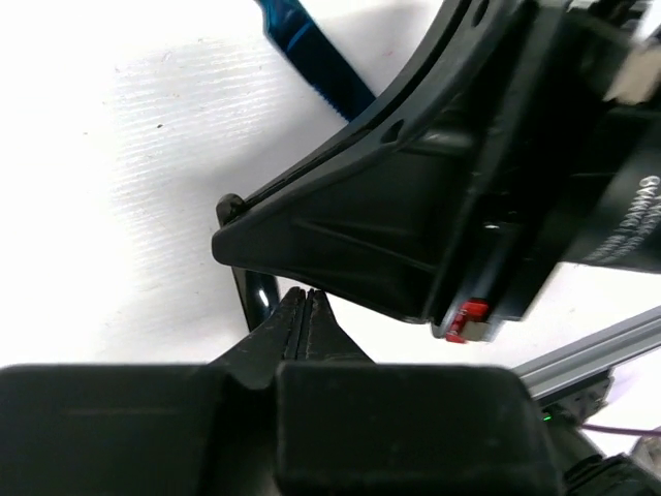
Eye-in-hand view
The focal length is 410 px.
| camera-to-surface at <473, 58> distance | 88 mm. |
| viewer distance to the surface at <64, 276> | 196 mm. |
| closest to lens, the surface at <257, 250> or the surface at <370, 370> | The surface at <370, 370>. |
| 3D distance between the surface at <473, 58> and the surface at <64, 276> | 200 mm. |
